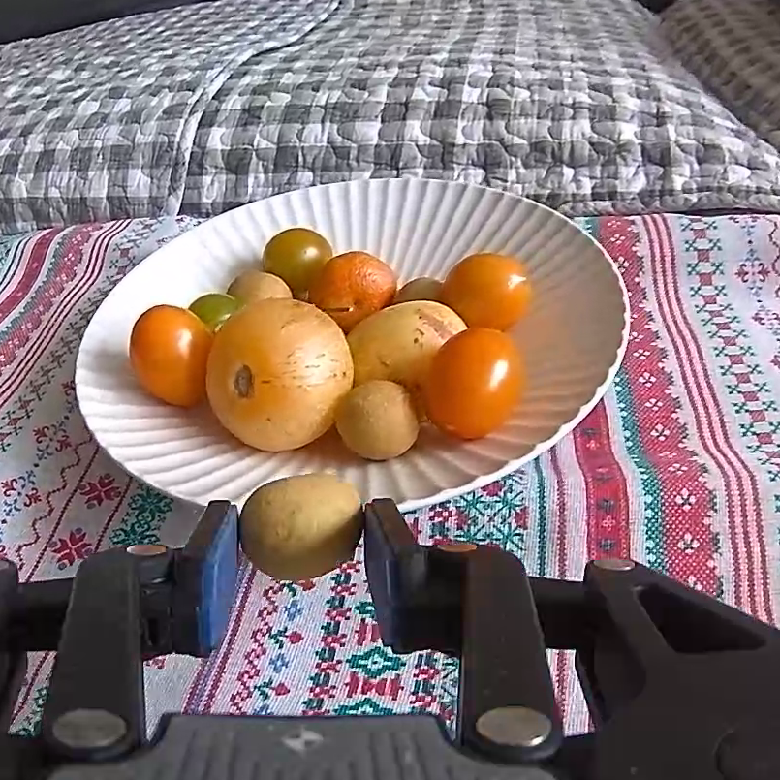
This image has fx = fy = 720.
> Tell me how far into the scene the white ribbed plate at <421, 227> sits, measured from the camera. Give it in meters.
0.332 m
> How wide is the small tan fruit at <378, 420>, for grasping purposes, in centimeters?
2.6 cm
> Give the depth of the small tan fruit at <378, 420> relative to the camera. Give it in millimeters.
222 mm
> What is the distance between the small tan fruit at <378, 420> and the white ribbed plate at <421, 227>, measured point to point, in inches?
5.5 in
